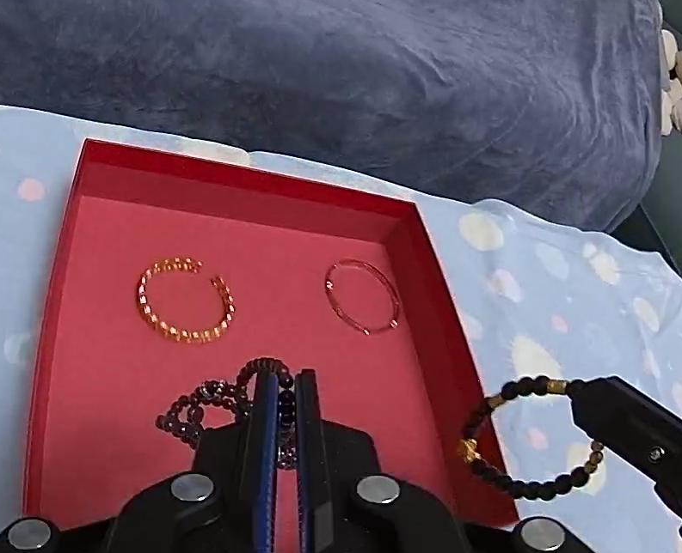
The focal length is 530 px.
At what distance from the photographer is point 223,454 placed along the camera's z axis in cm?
9.3

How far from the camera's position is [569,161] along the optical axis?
1.043 metres

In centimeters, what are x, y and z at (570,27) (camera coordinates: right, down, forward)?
(59.5, -61.1, 114.0)

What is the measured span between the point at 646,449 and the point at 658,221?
1.223 metres

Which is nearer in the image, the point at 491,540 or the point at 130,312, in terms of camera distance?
the point at 491,540

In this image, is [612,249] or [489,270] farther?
[612,249]

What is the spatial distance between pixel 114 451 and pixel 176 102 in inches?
25.72

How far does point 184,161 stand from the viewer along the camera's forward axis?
31.8cm

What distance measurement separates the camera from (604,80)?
112.4 cm

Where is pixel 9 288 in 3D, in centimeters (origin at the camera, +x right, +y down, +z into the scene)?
(-18.8, 0.9, 26.0)

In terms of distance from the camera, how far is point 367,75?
82.1cm

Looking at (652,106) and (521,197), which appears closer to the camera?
(521,197)

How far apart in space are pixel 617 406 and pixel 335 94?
0.749 metres

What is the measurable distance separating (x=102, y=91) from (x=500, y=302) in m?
0.642

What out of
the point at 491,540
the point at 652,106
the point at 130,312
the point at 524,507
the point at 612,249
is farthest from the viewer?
the point at 652,106

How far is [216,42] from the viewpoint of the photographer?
0.715m

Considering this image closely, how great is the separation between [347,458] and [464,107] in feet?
2.976

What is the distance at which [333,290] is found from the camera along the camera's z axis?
14.47 inches

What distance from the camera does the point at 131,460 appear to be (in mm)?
237

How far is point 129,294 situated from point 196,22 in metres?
0.561

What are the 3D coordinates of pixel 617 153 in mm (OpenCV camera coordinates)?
(651, -274, 1090)

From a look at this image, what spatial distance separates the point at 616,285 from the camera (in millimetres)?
558

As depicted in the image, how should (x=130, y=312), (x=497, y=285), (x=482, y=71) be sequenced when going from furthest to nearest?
(x=482, y=71)
(x=497, y=285)
(x=130, y=312)
